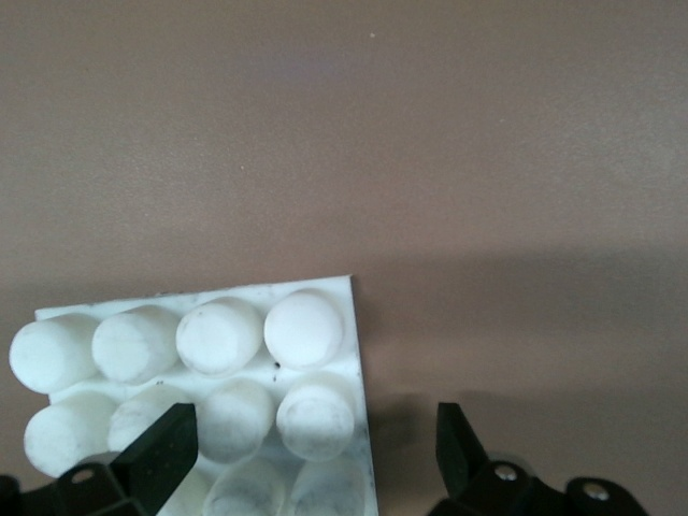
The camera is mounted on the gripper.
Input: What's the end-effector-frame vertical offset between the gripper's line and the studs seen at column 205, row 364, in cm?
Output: You need 2.5 centimeters up.
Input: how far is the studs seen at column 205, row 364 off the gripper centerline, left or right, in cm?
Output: Probably 3.8 centimeters left.
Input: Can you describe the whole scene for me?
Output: A white piece covered in rows of round studs sits at the lower left on a smooth brown surface, partly cut off by the bottom edge. Two black gripper fingers reach in from the bottom, and the left one covers part of the white piece. The rest of the surface is mostly bare, with soft shadows on the right.
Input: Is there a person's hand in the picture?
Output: No, there is no hand in the picture.
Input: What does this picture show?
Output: It shows a white block with rows of rounded studs on a plain brown surface, with two black gripper fingers at the bottom edge.
